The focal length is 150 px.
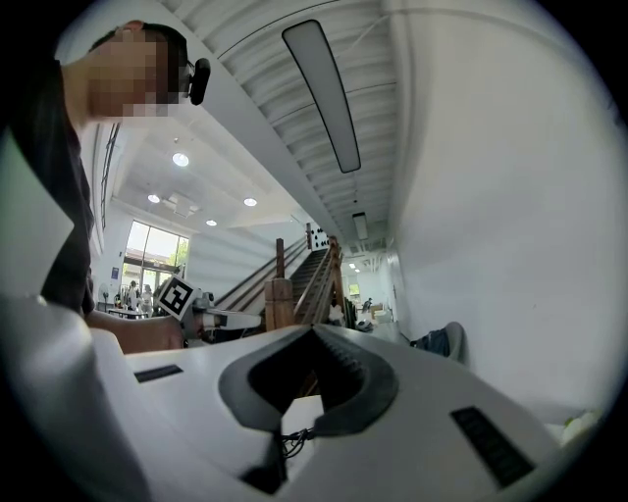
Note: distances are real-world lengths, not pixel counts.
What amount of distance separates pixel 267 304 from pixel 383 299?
15.460 ft

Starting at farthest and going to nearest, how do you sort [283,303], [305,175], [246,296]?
[246,296], [305,175], [283,303]

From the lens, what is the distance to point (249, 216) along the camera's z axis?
6.406 metres

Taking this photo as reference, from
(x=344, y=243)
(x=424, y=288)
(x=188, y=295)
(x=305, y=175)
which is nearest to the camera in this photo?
(x=188, y=295)

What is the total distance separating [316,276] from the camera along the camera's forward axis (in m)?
1.915

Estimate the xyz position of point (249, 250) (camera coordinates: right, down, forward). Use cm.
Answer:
(-132.6, -2.1, 280.1)

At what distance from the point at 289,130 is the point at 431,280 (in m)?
2.009

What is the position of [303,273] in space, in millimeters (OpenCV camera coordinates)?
(-368, 627, 4259)

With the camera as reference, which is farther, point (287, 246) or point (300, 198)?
point (287, 246)

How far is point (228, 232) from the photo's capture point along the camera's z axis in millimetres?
2371

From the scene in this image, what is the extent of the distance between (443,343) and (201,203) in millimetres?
8021

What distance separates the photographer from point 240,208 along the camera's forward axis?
6325 millimetres

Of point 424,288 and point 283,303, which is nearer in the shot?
point 283,303

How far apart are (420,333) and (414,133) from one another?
7.549 feet

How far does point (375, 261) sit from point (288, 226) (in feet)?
9.976

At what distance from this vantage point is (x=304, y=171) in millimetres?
1699

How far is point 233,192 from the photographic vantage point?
18.240 feet

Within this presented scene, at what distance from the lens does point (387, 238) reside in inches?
146.79

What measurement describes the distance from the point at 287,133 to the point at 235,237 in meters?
2.000

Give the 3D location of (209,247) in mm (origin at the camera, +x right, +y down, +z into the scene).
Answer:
(-1626, -61, 1971)

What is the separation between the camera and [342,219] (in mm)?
3004

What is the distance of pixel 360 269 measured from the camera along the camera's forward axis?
5.014 m

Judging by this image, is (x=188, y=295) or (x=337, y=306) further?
(x=337, y=306)
